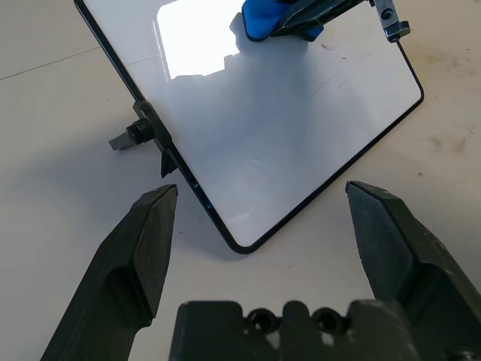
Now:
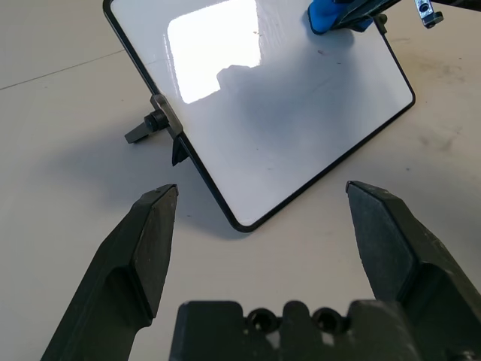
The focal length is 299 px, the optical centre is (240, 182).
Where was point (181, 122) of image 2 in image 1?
[169, 132]
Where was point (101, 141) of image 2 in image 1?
[83, 148]
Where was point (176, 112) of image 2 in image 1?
[163, 121]
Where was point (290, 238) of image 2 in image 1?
[294, 257]
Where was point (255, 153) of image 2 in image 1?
[254, 163]
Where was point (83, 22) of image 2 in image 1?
[65, 15]
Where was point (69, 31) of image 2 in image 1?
[50, 26]
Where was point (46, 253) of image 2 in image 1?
[20, 281]
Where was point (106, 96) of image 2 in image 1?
[90, 98]
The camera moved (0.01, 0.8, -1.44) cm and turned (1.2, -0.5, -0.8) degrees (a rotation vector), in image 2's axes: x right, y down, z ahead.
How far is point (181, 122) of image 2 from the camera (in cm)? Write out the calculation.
In image 1: (169, 132)
Lens distortion: small
Corrected for the turn = (169, 132) rotated by (-1.2, 0.5, 0.8) degrees = (173, 138)
Disparity in y = 138 - 122 = 16 px
Pixels from centre = 138 - 182 = -44 px
Depth = (focal length × move down - pixels from centre × move ahead) / disparity = (299 × 0.8 - (-44) × (-1.44)) / 16 = (239.2 - 63.36) / 16 = 175.84 / 16 = 11.0 cm
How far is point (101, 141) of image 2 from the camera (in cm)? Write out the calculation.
In image 1: (83, 148)
Lens distortion: small
Corrected for the turn = (83, 148) rotated by (-1.2, 0.5, 0.8) degrees = (87, 152)
Disparity in x = 87 - 101 = -14 px
Pixels from centre = 87 - 240 = -153 px
Depth = (focal length × move right - pixels from centre × move ahead) / disparity = (299 × 0.01 - (-153) × (-1.44)) / (-14) = (2.99 - 220.32) / (-14) = -217.33 / (-14) = 15.5 cm
